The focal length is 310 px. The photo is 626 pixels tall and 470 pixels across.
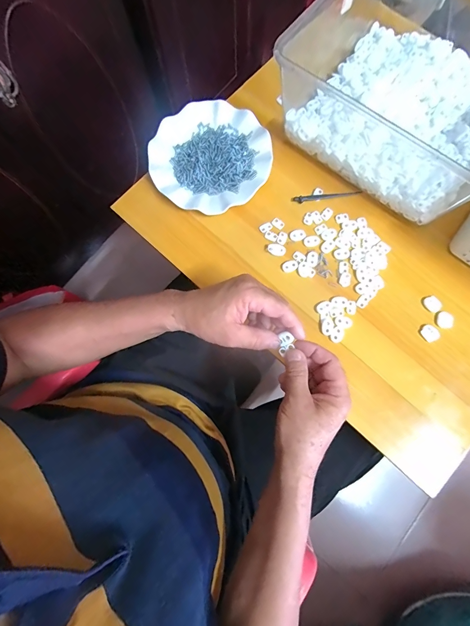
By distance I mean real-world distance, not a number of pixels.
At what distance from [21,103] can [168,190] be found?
0.336 meters

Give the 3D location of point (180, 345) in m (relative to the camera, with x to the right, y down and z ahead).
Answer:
(-0.087, 0.052, 0.499)

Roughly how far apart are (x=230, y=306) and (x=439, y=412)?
32.0 cm

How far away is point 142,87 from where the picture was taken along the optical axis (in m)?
0.706

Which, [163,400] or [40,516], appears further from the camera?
[163,400]

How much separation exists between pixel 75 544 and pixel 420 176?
20.87 inches

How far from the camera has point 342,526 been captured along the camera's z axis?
90.4cm

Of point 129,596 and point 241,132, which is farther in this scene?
point 241,132

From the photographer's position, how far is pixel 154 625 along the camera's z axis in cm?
20.9

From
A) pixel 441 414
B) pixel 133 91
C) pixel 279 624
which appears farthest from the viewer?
pixel 133 91

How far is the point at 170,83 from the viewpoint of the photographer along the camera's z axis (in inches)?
28.41

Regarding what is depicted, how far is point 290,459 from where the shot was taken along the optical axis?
1.013 ft

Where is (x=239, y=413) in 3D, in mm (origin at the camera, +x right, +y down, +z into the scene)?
(7, 160, 498)

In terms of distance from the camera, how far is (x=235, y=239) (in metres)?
0.469

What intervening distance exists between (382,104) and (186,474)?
0.566 m

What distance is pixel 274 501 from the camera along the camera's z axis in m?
0.315

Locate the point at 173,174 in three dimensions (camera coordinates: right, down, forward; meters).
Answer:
(-0.095, -0.212, 0.481)

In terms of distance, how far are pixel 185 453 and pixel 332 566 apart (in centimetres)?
79.2

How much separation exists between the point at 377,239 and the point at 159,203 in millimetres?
325

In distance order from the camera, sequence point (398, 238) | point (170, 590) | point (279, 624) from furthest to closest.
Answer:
point (398, 238) → point (279, 624) → point (170, 590)

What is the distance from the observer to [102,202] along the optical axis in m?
0.855

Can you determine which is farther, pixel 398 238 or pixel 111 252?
pixel 111 252

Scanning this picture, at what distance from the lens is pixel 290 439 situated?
0.313 metres
